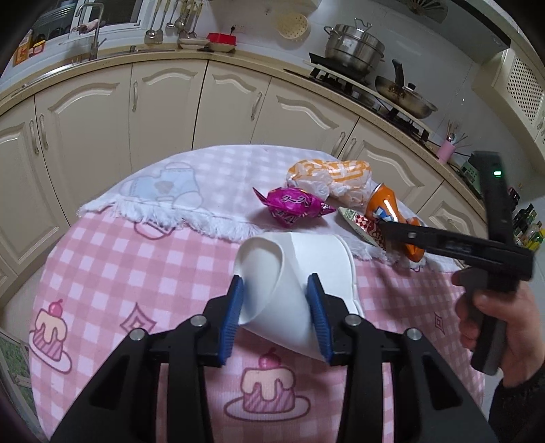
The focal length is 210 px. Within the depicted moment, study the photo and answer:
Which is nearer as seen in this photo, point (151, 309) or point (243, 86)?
point (151, 309)

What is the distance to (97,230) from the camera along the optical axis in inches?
5.13

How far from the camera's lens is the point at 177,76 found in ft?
2.371

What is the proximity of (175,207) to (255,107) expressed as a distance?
0.855m

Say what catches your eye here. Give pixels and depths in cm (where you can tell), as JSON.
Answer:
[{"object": "red-and-white wrapper", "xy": [363, 225], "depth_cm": 22.6}, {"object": "crushed white paper cup", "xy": [295, 273]}, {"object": "pink checked tablecloth", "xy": [119, 273], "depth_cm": 11.8}, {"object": "orange-and-white plastic bag", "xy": [330, 179], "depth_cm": 22.5}, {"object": "white fringed cloth", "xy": [177, 191], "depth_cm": 18.7}, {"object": "magenta candy wrapper", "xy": [292, 205], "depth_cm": 18.1}]

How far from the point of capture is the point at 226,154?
10.16 inches

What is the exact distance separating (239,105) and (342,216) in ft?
2.900

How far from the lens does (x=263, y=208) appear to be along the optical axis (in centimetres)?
20.9

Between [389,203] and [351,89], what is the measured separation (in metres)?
0.773

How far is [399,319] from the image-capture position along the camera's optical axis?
0.169 metres

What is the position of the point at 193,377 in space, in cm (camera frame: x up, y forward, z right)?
(-4.5, 4.8, -2.4)

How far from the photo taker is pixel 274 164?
10.85 inches

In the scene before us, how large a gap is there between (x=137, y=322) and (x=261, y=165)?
227 millimetres

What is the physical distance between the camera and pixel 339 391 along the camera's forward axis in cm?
11.1

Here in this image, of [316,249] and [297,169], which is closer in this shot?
[316,249]

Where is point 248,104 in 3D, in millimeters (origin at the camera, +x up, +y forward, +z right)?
(571, 850, -119)

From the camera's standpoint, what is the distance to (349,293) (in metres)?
0.119

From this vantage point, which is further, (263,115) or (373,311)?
(263,115)
